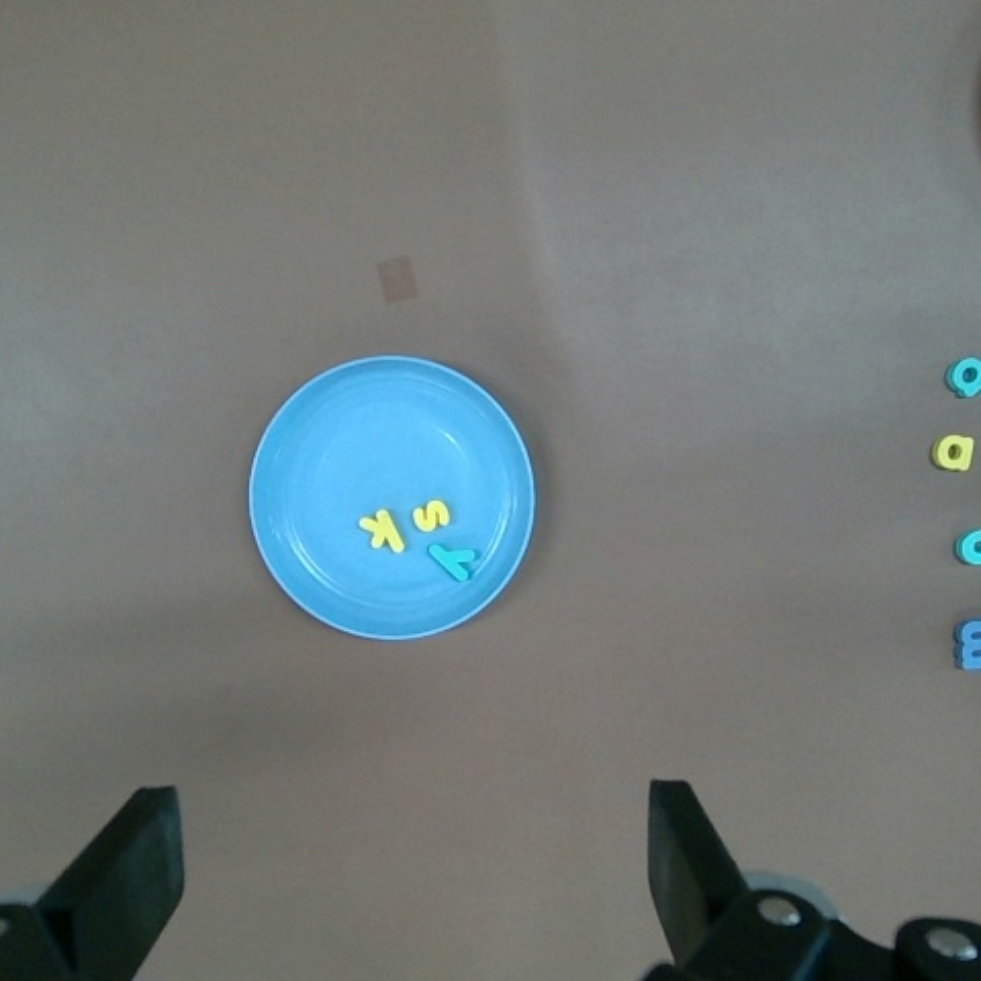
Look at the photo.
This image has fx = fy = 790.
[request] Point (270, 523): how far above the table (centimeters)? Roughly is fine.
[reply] Roughly 2 cm.
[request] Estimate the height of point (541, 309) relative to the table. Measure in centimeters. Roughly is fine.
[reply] Roughly 0 cm.
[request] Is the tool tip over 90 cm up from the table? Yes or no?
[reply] No.
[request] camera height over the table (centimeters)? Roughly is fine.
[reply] Roughly 57 cm.
